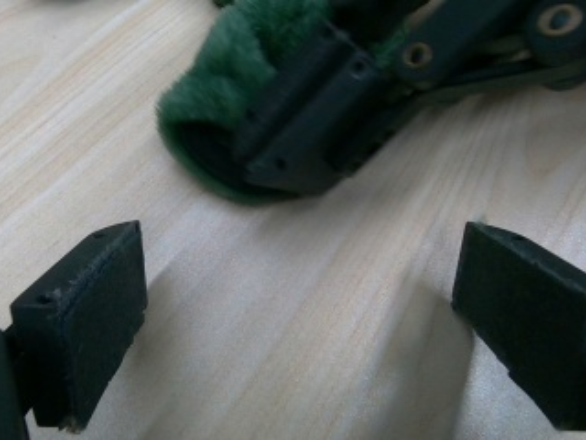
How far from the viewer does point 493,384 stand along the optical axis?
3.86 inches

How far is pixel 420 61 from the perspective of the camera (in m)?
0.078

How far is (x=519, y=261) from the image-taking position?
0.239 ft

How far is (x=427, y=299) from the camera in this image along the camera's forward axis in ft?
0.350

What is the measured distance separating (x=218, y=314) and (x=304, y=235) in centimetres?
3.2

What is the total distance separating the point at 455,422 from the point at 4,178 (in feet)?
0.463

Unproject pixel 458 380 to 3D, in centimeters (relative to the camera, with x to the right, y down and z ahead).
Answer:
(4.0, 3.8, 9.8)

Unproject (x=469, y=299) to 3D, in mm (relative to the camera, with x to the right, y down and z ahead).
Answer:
(38, 17, 89)

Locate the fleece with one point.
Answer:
(244,55)

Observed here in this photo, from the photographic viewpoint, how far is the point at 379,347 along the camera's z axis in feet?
0.329

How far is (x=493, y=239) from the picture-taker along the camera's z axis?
0.080 meters

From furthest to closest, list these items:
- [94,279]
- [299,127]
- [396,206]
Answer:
[396,206] → [299,127] → [94,279]

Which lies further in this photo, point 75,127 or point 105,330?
point 75,127

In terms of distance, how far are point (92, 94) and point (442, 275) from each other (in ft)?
0.416

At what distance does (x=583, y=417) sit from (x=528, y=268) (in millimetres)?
23

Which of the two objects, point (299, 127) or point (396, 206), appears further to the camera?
point (396, 206)

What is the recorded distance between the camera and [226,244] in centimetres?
11.0

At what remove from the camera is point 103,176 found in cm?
11.8
